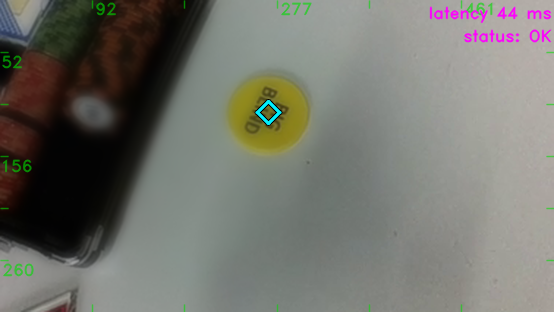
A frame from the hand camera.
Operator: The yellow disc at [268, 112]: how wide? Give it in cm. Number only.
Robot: 5.1
